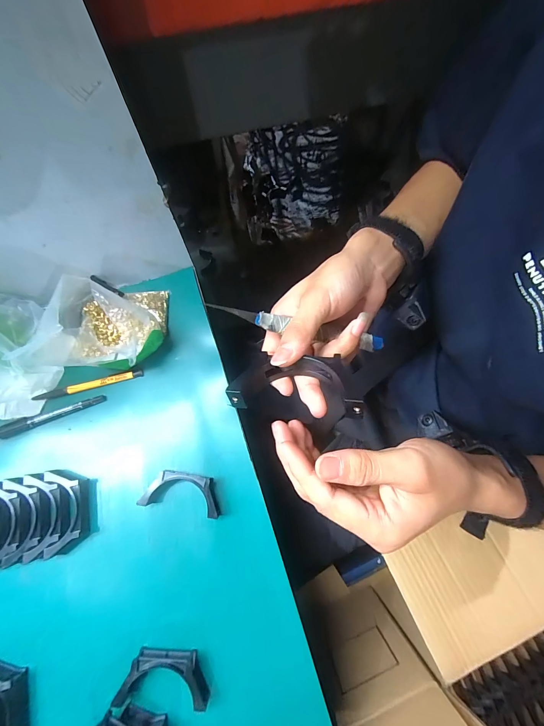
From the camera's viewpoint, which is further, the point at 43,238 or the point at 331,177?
the point at 331,177

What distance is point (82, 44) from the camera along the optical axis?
0.195 meters

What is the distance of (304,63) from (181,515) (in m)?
0.530

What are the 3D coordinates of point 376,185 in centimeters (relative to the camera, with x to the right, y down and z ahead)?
(38.1, -64.3, 110.4)

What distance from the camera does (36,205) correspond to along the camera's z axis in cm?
28.9

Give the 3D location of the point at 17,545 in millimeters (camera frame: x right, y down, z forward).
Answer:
(-283, 202, 337)

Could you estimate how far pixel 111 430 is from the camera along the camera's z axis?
390 mm

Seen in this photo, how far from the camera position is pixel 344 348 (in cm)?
23.3

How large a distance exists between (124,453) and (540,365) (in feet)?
1.461

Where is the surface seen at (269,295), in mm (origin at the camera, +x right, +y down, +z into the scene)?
(-9, -244, 1103)

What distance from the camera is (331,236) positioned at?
108.1 centimetres

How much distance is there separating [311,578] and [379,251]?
1.884 feet

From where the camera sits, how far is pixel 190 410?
400mm

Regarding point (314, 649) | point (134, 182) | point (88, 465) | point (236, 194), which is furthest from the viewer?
point (236, 194)

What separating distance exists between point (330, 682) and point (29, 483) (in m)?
0.481

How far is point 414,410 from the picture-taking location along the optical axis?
16.15 inches

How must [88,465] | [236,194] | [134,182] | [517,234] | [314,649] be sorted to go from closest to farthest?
[517,234] < [134,182] < [88,465] < [314,649] < [236,194]

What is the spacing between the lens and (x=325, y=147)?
113.6cm

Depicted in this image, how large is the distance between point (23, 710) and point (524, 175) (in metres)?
0.665

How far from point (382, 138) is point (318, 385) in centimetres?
126.4

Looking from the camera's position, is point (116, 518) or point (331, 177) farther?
point (331, 177)

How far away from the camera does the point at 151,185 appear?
0.997 feet
